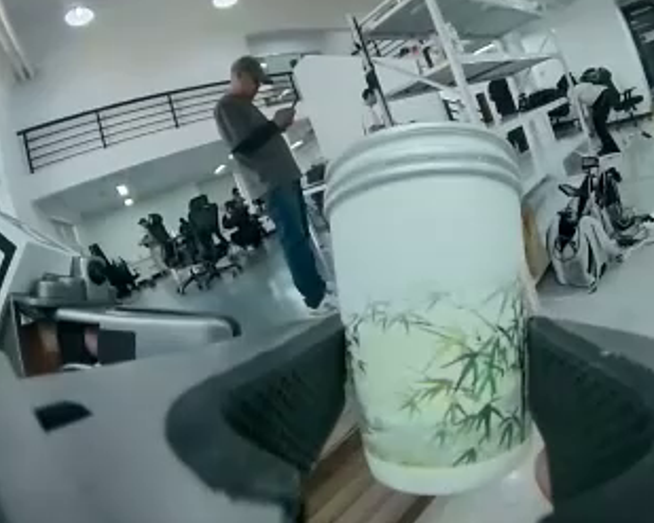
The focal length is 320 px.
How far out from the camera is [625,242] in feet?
4.80

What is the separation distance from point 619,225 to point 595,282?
27.29 inches

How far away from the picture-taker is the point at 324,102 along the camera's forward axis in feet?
22.32

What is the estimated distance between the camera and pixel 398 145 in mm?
81

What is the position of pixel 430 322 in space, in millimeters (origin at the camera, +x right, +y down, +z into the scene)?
(25, 16, 79)

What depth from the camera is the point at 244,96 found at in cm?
177.3

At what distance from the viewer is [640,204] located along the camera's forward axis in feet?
5.46

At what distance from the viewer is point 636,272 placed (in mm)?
1242

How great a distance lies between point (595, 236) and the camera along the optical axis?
4.377 feet

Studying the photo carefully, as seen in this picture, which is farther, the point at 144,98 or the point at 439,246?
the point at 144,98

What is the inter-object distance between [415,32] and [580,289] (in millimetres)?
1982

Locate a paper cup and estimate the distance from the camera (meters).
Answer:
[430, 312], 0.079 meters

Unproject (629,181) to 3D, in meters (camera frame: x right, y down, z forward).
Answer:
(2.797, -0.598, 2.050)

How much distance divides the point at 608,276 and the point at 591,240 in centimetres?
27.5

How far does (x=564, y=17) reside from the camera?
3.37 meters

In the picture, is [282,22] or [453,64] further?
[282,22]

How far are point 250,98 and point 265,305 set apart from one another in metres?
1.98

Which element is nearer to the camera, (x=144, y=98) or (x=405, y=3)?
(x=405, y=3)
